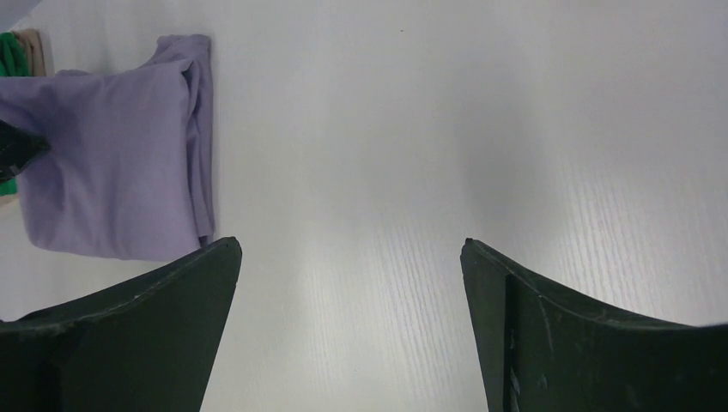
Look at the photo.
Q: For my depth test, please say which of the lilac shirt seen at x=112, y=164 and point x=246, y=113 is the farther object.
A: the lilac shirt seen at x=112, y=164
Q: Tell me the distance between point x=246, y=113 and point x=599, y=27. A rough figure will do.
A: 300 mm
Q: Which one is more in the foreground, point x=221, y=122 or point x=317, y=65?
A: point x=317, y=65
